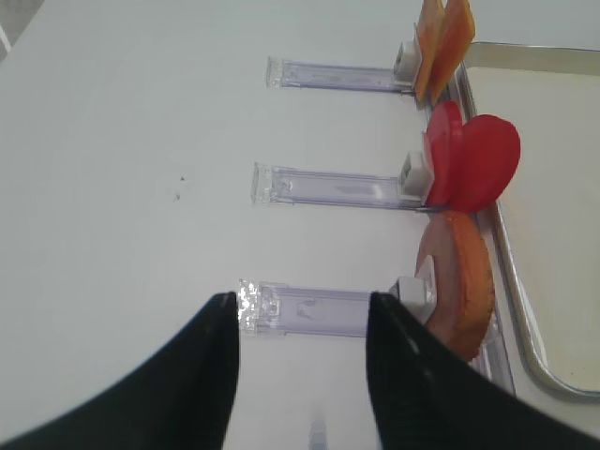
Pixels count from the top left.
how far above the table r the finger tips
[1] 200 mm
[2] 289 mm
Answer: 1
